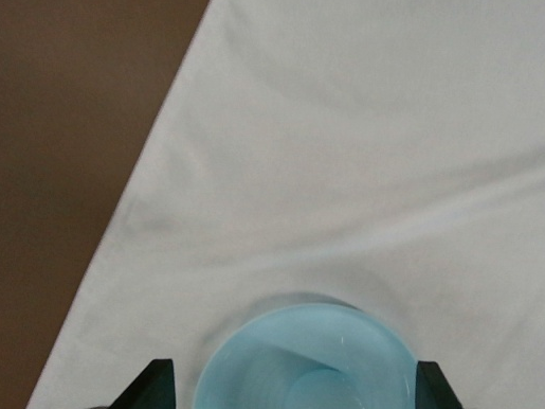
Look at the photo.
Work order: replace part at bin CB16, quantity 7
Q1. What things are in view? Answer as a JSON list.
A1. ["light blue bowl", "white cloth", "brown surface", "black gripper fingers"]

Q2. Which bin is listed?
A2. Bin CB16

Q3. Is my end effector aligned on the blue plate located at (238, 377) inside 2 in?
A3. Nope.

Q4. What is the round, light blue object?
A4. It looks like a bowl.

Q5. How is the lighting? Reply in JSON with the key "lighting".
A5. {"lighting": "dim and soft"}

